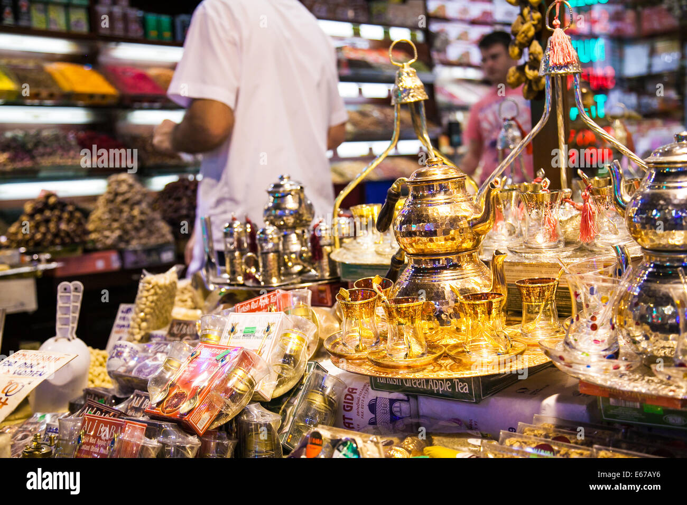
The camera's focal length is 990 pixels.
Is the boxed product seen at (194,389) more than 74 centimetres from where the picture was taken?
Yes.
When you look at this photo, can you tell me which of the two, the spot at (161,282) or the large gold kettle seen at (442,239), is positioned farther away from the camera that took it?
The spot at (161,282).
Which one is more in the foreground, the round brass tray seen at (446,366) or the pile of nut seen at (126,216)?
The round brass tray.
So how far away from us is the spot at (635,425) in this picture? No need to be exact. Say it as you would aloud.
One hundred thirty-two centimetres.
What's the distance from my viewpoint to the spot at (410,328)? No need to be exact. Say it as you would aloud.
One hundred forty-two centimetres.
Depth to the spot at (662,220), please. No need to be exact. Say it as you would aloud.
One hundred twenty-seven centimetres.
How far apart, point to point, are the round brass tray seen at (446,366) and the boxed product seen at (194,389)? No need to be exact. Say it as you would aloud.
Thirty-eight centimetres.
